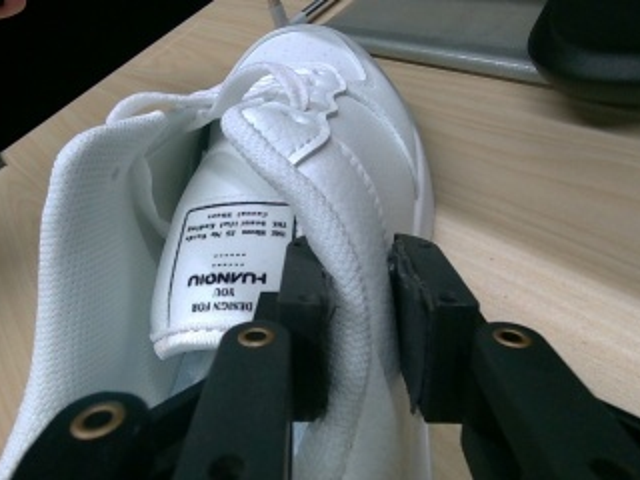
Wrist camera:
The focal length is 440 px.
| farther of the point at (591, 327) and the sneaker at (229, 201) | The point at (591, 327) |
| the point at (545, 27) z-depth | 20.0 centimeters |
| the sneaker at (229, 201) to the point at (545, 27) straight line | 17.7 centimeters |
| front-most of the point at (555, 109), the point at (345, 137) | The point at (345, 137) |
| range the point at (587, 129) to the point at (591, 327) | 10.2 centimeters |
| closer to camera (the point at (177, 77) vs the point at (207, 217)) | The point at (207, 217) |
